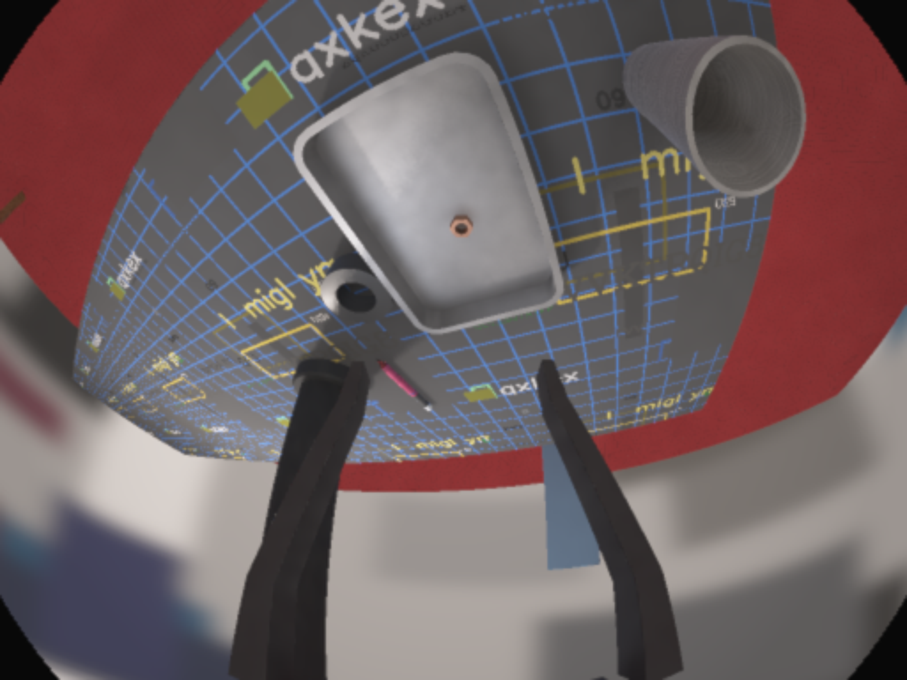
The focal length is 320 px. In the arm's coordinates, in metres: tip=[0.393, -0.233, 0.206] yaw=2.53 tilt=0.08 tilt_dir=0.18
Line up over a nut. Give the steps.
Nut: pixel (461, 231)
Going straight down, the gripper lands at: (461, 209)
Error right in the image ~ 0.000 m
Error up in the image ~ -0.014 m
Image right, in the arm's axes = (cos(yaw), sin(yaw)) = (cos(2.53), sin(2.53)) = (-0.819, 0.574)
Image up, in the arm's axes = (-sin(yaw), cos(yaw)) = (-0.574, -0.819)
Move = error right * image right + error up * image up = 0.000 * (-0.819, 0.574) + (-0.014) * (-0.574, -0.819) = (0.008, 0.011) m
New position = tip + move = (0.393, -0.233) + (0.008, 0.011) = (0.401, -0.222) m
Distance to move = sqrt(0.008**2 + 0.011**2) = 0.014 m
Lined up before the move (within 0.02 m)? 0.014 < 0.02, so yes
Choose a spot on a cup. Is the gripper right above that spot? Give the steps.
Cup: pixel (718, 112)
Going straight down, the gripper lands at: (461, 209)
Error right in the image ~ 0.134 m
Error up in the image ~ 0.095 m
Image right, in the arm's axes = (cos(yaw), sin(yaw)) = (cos(2.53), sin(2.53)) = (-0.819, 0.574)
Image up, in the arm's axes = (-sin(yaw), cos(yaw)) = (-0.574, -0.819)
Move = error right * image right + error up * image up = 0.134 * (-0.819, 0.574) + 0.095 * (-0.574, -0.819) = (-0.164, -0.001) m
New position = tip + move = (0.393, -0.233) + (-0.164, -0.001) = (0.229, -0.234) m
Distance to move = sqrt((-0.164)**2 + (-0.001)**2) = 0.164 m
Lined up (within 0.02 m)? 0.164 >= 0.02, so no
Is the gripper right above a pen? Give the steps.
Pen: pixel (404, 385)
Going straight down, the gripper lands at: (461, 209)
Error right in the image ~ -0.060 m
Error up in the image ~ -0.207 m
Image right, in the arm's axes = (cos(yaw), sin(yaw)) = (cos(2.53), sin(2.53)) = (-0.819, 0.574)
Image up, in the arm's axes = (-sin(yaw), cos(yaw)) = (-0.574, -0.819)
Move = error right * image right + error up * image up = -0.060 * (-0.819, 0.574) + (-0.207) * (-0.574, -0.819) = (0.168, 0.135) m
New position = tip + move = (0.393, -0.233) + (0.168, 0.135) = (0.561, -0.098) m
Distance to move = sqrt(0.168**2 + 0.135**2) = 0.216 m
Lined up (within 0.02 m)? 0.216 >= 0.02, so no
